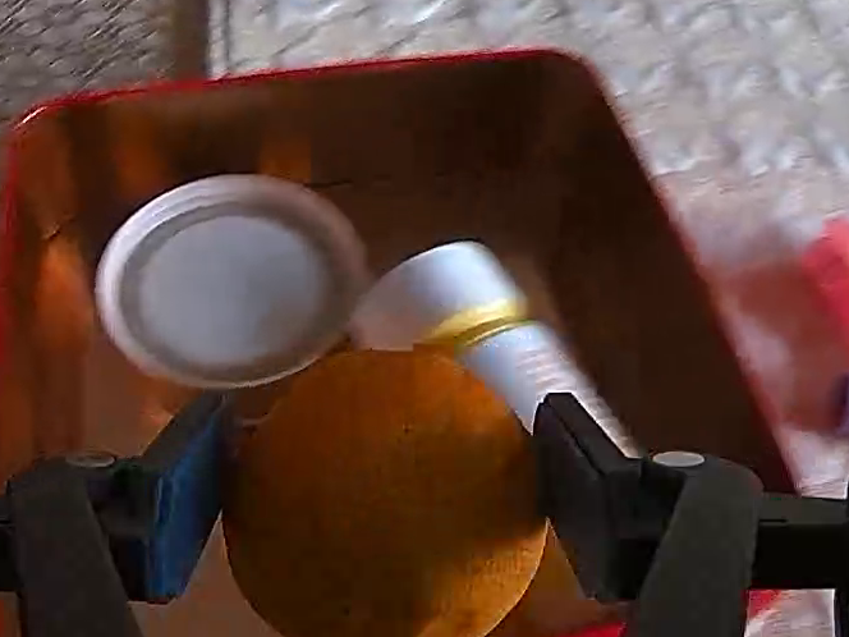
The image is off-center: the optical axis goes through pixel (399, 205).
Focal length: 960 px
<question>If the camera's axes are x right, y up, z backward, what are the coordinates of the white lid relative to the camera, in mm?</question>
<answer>[-45, -29, -277]</answer>
